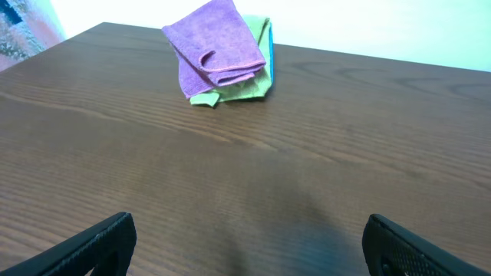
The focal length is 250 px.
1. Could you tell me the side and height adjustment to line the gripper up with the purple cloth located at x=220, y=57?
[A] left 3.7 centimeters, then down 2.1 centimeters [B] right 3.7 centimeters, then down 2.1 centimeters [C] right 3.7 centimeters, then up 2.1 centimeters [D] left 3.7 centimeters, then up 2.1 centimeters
[D]
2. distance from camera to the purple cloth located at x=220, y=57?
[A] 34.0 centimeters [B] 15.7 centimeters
[A]
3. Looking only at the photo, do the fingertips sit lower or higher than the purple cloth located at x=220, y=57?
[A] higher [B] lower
[B]
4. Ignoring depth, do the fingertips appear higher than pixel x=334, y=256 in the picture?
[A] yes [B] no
[A]
